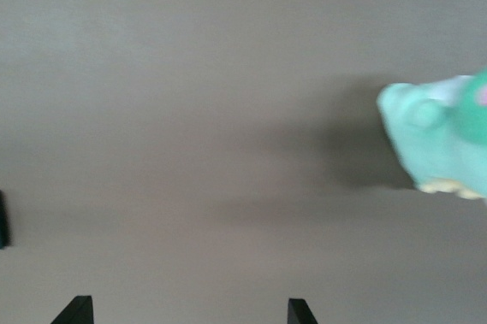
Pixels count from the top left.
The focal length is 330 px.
- How far is the plush beyond where the jaws currently end, along the gripper axis? Use centimetres. Spell it out.
- fourteen centimetres
- in gripper frame, up/down to the plush? Use centimetres. Spell it out.
- up: ten centimetres
- Is the plush sitting left or right of the fingertips?
- right
